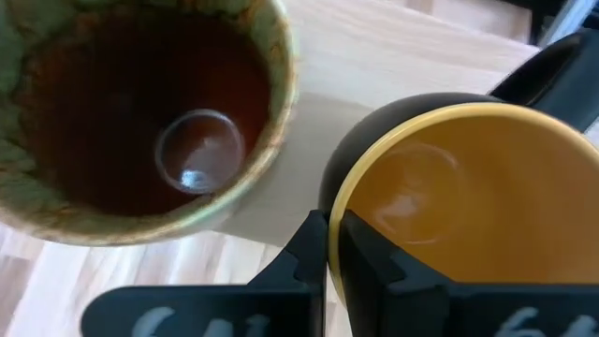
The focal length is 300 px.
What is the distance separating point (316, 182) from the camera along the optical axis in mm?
202

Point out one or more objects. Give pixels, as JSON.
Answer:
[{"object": "handle", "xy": [552, 65]}]

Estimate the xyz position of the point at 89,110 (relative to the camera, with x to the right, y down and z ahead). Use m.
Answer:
(-0.091, -0.026, 0.128)

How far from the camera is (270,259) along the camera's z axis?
1.088 feet

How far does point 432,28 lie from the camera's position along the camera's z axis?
0.755ft

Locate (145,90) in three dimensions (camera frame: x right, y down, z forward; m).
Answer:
(-0.079, -0.041, 0.152)

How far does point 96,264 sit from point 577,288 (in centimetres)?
37.8

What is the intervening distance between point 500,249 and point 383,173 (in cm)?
5.9

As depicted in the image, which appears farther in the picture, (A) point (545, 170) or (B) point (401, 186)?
(B) point (401, 186)

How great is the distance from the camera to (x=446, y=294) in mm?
36

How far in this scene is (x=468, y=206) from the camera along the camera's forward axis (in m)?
0.141

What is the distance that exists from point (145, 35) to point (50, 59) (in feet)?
0.119

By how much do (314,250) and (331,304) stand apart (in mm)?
288

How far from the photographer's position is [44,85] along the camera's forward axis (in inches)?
4.24

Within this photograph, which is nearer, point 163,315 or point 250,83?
point 163,315

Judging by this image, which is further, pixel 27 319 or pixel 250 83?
pixel 27 319

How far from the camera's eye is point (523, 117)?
0.302 ft

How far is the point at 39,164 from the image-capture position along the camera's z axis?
10.0cm
